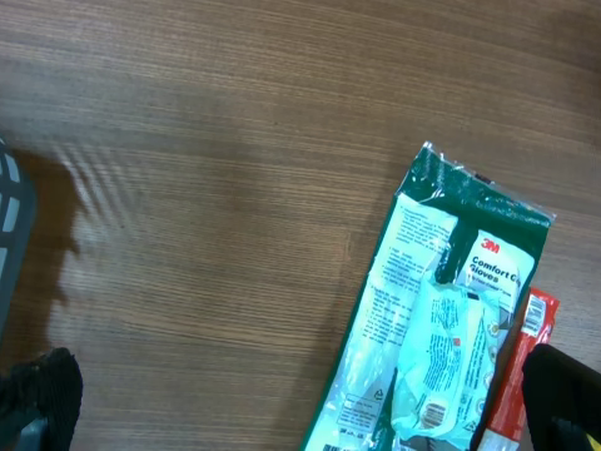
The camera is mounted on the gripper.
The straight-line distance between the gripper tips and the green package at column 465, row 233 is 26.3 cm.
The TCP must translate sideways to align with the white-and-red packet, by 15.2 cm to the right.
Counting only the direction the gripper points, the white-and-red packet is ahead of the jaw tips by 14.5 cm.
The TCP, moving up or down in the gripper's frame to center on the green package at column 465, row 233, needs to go 7.6 cm down.
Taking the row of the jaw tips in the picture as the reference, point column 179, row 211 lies above it.
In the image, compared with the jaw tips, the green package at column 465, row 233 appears higher.
